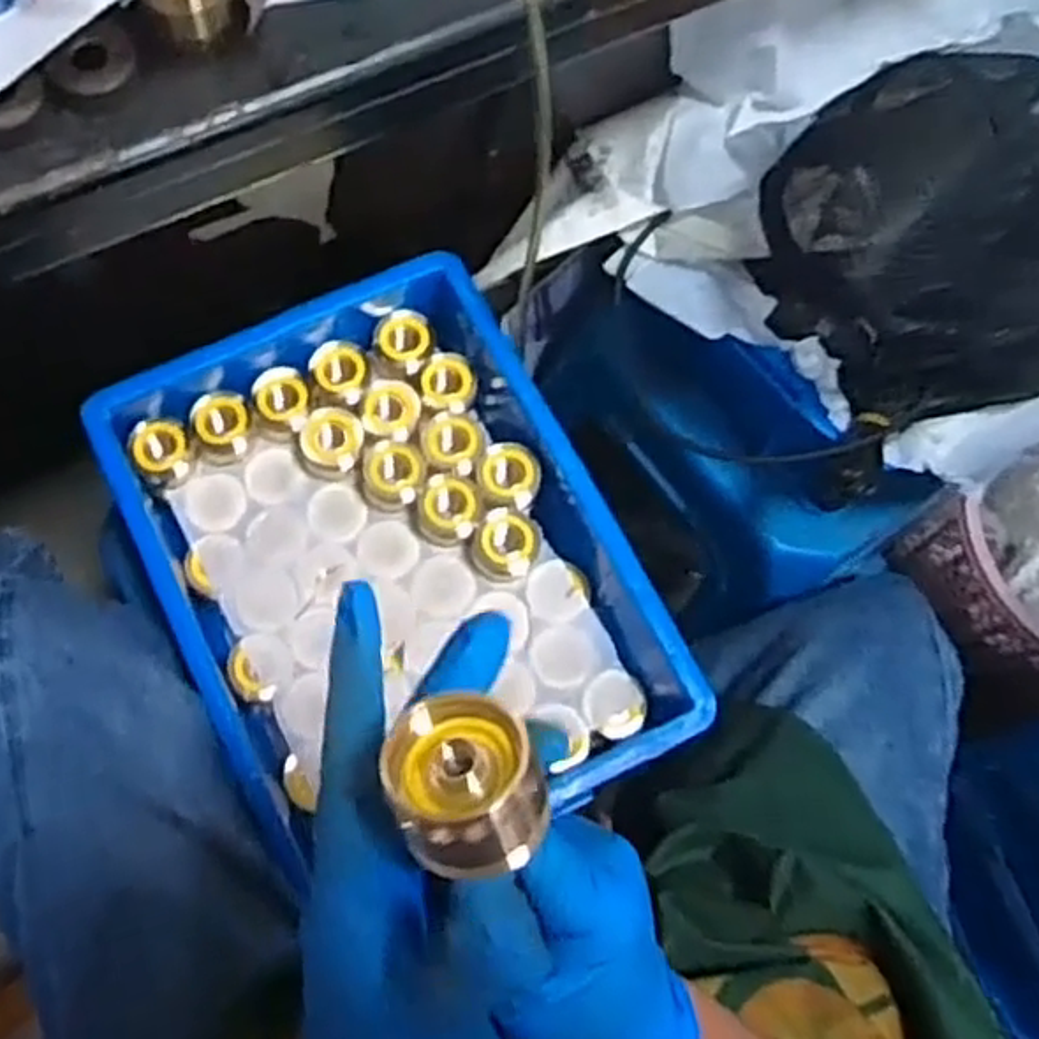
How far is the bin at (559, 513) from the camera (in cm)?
63.4
